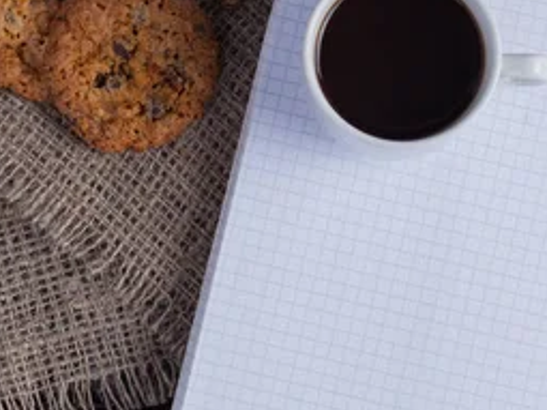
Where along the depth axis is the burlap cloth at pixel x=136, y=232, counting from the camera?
From the lens, the burlap cloth at pixel x=136, y=232 is about 68.2 centimeters away.
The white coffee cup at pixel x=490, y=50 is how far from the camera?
Relative to the camera, the white coffee cup at pixel x=490, y=50 sits at a depth of 59.3 centimeters.
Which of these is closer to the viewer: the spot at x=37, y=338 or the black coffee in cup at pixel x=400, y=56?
Of the spot at x=37, y=338 and the black coffee in cup at pixel x=400, y=56, the lower depth value goes to the black coffee in cup at pixel x=400, y=56.
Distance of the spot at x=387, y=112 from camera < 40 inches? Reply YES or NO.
YES
